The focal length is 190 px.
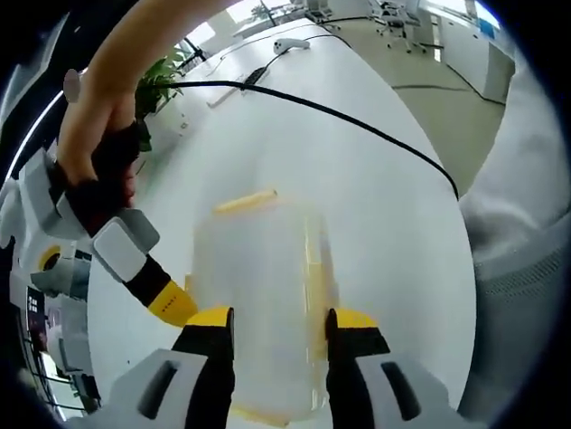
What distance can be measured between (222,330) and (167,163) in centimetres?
49.5

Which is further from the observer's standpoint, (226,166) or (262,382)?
(226,166)

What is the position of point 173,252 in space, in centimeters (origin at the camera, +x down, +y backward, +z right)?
(6.3, -27.7, -18.9)

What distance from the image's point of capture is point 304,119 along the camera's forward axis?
0.921 ft

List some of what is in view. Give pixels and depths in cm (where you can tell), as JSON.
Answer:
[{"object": "black cable", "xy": [359, 124]}, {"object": "clear container", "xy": [259, 305]}, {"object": "white table", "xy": [377, 205], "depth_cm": 18.4}]

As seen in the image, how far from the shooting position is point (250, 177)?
10.62 inches

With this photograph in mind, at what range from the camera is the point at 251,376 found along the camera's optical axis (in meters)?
0.154

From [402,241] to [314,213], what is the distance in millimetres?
98

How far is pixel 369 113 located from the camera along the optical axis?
0.778 ft

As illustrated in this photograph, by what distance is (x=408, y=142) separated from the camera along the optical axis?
0.642 feet

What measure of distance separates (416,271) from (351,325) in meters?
0.107

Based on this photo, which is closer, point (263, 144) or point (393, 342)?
point (393, 342)

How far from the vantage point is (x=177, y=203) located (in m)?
0.326

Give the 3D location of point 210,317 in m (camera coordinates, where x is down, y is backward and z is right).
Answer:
(0.053, -0.084, -0.040)

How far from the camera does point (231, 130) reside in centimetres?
35.1

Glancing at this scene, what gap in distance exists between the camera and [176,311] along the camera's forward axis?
0.309 feet

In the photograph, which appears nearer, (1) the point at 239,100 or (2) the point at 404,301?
(2) the point at 404,301

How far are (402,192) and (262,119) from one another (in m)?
0.273
